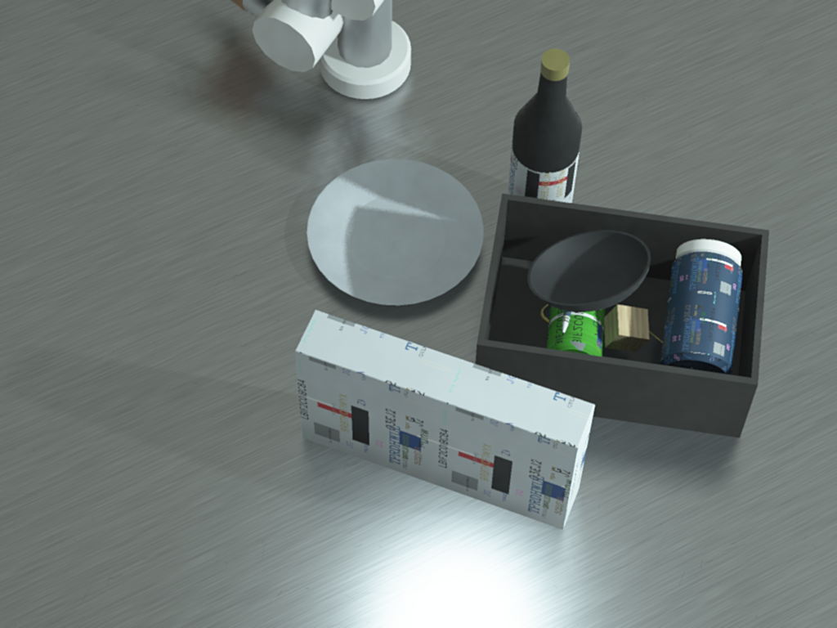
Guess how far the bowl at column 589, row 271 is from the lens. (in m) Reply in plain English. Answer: Looks like 2.06m.
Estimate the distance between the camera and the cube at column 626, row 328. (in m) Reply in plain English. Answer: I'd say 2.02m.
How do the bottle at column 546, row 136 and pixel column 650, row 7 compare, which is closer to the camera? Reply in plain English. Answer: That would be the bottle at column 546, row 136.
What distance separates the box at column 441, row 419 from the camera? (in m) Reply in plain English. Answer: Looks like 1.88m.
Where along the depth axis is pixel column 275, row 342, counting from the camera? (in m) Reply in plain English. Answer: The camera is 2.11m from pixel column 275, row 342.
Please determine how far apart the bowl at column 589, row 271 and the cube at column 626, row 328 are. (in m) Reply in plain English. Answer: Just about 0.08m.
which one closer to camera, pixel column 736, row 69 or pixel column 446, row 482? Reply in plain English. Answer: That's pixel column 446, row 482.
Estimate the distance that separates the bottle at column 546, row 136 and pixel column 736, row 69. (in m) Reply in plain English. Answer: That's roughly 0.43m.
